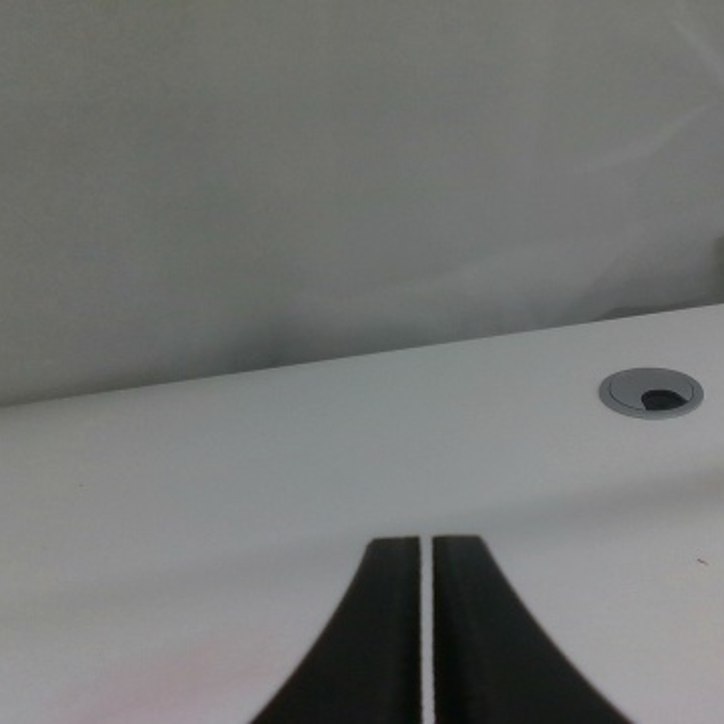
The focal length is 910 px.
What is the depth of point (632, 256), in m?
0.643
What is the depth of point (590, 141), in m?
0.596
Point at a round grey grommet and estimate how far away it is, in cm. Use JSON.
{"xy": [648, 393], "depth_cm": 52.1}
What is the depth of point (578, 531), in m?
0.416
